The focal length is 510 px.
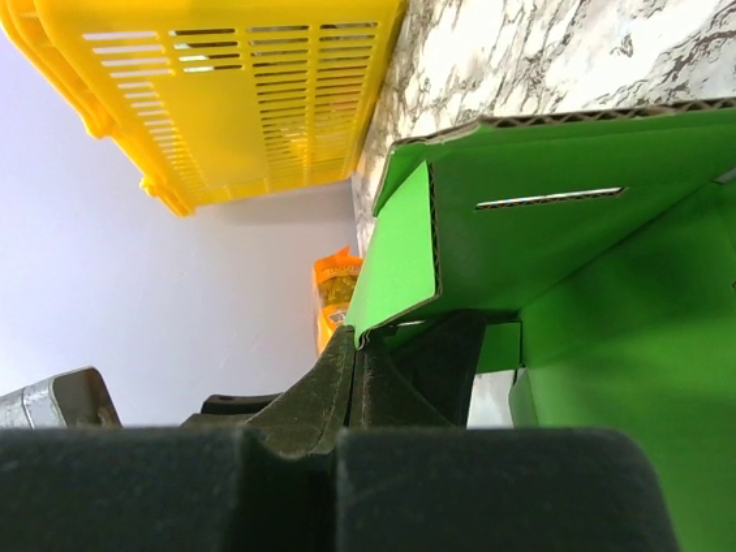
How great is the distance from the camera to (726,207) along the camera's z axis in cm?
10.9

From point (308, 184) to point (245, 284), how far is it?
174 mm

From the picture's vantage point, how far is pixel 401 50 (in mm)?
386

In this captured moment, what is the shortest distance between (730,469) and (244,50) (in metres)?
0.363

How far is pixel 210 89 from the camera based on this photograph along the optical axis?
1.318ft

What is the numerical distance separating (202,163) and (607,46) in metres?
0.471

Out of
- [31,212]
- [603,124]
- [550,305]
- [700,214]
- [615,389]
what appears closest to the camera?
[603,124]

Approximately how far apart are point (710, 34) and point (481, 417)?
21.9 centimetres

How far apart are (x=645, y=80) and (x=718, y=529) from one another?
113 millimetres

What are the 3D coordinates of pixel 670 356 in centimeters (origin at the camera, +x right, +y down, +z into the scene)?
(7.8, 2.1, 12.9)

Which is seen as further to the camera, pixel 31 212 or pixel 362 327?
pixel 31 212

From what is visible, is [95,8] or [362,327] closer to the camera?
[362,327]

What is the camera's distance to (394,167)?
0.091 metres

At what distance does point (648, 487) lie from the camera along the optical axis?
0.032 m

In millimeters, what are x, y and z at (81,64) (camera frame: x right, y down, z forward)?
(-184, -136, 330)

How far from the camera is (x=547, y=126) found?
8.5 cm

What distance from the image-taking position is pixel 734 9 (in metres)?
0.104

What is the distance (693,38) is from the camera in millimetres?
115

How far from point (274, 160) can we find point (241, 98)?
15.3cm

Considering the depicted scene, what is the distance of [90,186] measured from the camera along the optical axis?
28.57 inches

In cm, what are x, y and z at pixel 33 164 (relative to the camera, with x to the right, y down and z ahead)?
(-46.8, -15.6, 71.9)

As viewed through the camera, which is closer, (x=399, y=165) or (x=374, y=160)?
(x=399, y=165)

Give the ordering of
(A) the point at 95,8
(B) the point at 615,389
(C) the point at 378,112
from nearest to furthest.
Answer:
(B) the point at 615,389
(A) the point at 95,8
(C) the point at 378,112
